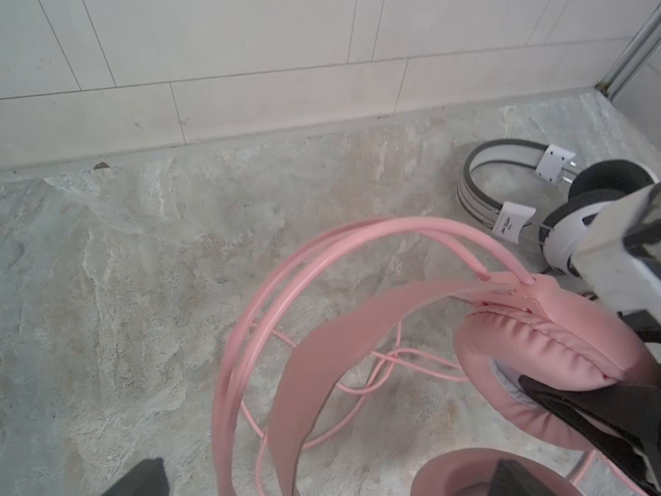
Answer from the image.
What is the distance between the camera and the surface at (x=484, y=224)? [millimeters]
456 millimeters
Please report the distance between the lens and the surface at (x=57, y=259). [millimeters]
385 millimeters
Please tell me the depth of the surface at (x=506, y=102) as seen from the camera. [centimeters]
64.6 centimeters
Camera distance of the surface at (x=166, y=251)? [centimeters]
40.7 centimeters
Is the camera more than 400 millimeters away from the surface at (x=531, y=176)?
Yep
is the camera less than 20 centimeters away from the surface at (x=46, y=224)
Nope
